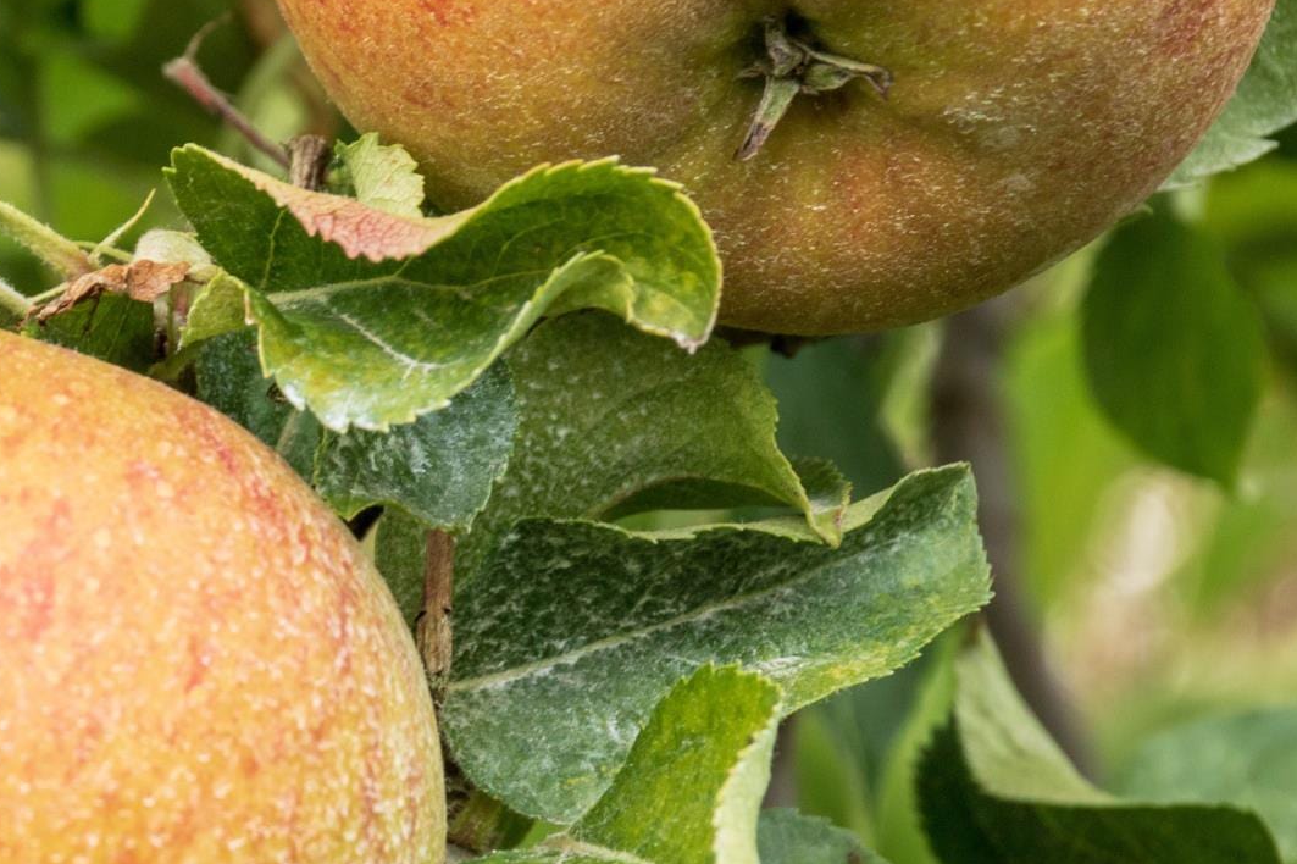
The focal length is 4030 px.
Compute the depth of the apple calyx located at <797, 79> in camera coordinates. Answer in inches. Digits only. 10.9
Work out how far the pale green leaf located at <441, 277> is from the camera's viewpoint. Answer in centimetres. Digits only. 26.8
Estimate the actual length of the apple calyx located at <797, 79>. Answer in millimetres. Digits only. 11
